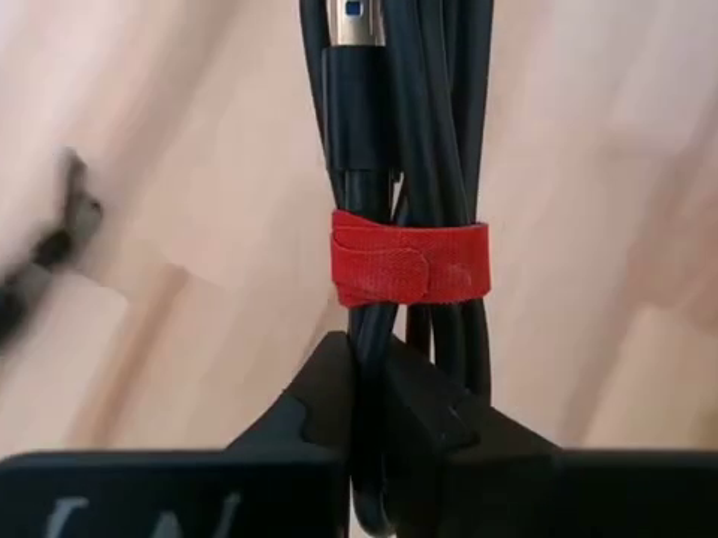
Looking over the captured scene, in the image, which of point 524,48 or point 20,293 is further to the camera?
point 524,48

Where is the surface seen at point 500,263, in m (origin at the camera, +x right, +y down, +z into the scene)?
(0.071, -0.003, 0.253)

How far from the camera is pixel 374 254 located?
8.9 centimetres

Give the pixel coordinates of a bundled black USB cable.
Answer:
[413,135]

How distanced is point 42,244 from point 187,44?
0.445ft

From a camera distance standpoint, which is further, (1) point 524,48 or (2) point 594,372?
(1) point 524,48

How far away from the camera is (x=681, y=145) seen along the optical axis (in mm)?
263

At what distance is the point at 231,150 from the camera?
258 millimetres

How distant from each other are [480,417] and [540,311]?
7.79 inches

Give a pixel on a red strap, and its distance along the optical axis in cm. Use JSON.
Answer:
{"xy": [410, 257], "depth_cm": 8.8}

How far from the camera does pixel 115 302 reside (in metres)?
0.247

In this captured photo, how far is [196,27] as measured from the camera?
267 mm

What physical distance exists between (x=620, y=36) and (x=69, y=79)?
0.304m

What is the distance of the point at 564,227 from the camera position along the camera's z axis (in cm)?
25.6

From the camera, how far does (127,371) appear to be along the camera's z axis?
0.243 metres

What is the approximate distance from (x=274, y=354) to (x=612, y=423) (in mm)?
170

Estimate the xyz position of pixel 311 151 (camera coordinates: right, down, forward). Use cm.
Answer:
(-2.6, -6.3, 25.9)

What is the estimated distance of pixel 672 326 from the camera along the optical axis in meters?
0.251

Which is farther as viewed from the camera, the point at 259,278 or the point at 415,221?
the point at 259,278
